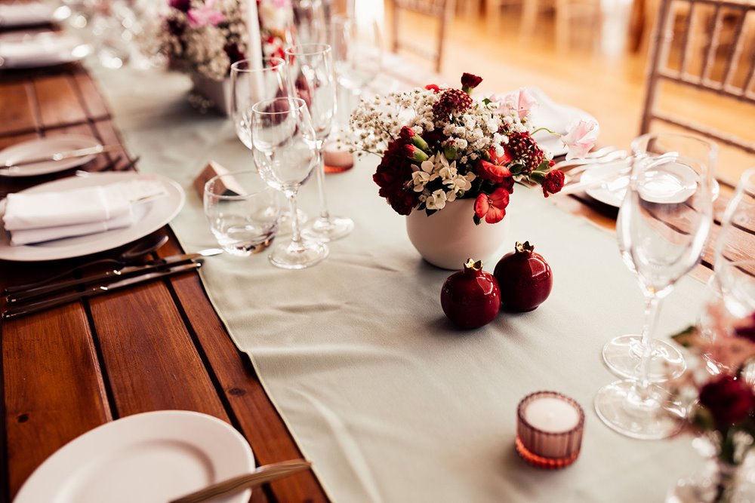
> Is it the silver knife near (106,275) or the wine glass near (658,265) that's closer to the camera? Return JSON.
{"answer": "wine glass"}
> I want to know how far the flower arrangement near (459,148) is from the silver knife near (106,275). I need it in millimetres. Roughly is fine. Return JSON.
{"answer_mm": 369}
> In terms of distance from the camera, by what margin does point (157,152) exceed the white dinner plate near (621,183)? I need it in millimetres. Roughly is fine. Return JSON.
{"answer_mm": 214}
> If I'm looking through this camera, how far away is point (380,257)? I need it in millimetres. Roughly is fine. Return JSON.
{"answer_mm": 1001}
